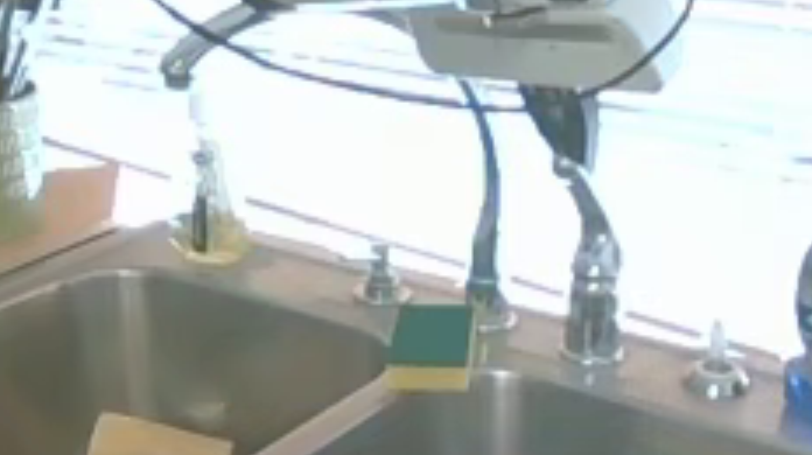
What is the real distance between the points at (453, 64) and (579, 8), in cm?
15.0
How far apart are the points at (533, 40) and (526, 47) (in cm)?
1.0
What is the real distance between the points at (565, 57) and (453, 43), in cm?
9.2
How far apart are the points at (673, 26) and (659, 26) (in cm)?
1.5
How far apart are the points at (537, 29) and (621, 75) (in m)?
0.064
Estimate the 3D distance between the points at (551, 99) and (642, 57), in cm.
10.7
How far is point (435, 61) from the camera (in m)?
0.970
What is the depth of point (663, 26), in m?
0.851
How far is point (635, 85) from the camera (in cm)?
87.5
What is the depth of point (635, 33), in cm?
83.5
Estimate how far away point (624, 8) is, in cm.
83.2
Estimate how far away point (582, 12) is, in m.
0.840
